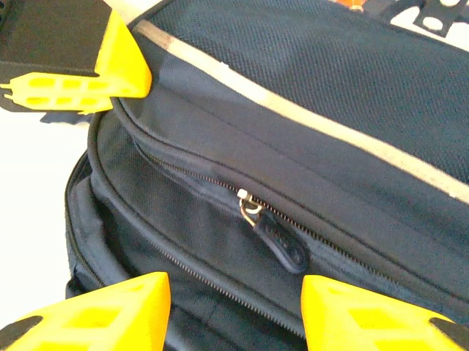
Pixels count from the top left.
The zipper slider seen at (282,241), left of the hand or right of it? right
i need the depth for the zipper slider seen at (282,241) roughly 4.9 inches
